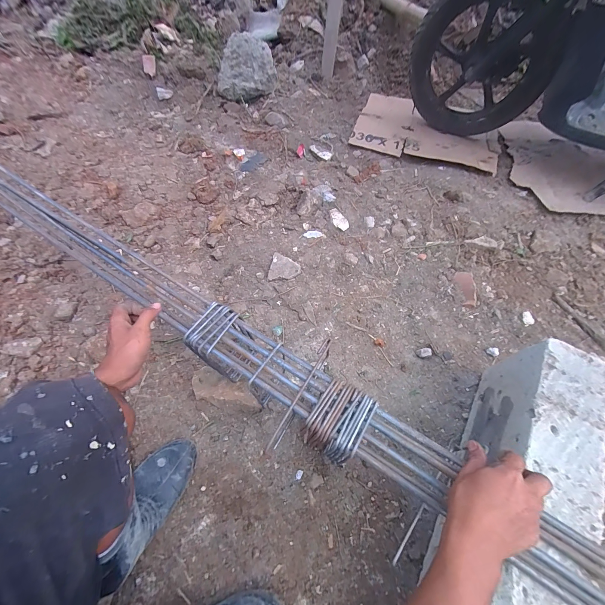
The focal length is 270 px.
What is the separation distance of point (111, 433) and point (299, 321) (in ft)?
1.72

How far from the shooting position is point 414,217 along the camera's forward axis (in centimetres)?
96.0

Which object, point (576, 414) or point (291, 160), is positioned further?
point (291, 160)

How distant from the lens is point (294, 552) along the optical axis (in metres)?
0.49

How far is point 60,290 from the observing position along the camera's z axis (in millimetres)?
763

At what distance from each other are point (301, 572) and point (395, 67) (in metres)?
2.13

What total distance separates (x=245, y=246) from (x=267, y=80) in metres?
0.94

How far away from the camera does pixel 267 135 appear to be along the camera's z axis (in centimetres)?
115.6

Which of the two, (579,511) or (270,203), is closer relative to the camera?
(579,511)

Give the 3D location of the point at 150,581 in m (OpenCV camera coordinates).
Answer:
(-0.257, 0.473, 0.465)

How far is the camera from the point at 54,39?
53.66 inches

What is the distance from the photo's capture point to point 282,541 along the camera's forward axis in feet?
1.63

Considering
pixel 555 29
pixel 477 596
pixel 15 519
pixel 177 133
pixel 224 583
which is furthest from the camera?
pixel 177 133

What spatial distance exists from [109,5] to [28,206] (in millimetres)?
1603

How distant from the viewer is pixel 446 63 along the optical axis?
155.4 centimetres

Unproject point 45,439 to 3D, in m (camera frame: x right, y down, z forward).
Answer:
(-0.178, 0.095, 0.190)

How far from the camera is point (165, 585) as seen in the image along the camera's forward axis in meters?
0.46

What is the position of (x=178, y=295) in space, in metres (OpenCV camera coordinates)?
(-0.227, -0.013, 0.500)

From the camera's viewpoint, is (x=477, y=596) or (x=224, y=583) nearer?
(x=477, y=596)

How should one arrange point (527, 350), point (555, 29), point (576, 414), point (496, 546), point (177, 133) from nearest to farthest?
point (496, 546) < point (576, 414) < point (527, 350) < point (555, 29) < point (177, 133)

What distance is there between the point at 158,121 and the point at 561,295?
159.8cm

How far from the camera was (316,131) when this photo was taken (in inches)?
47.75

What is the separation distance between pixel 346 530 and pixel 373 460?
0.25 m
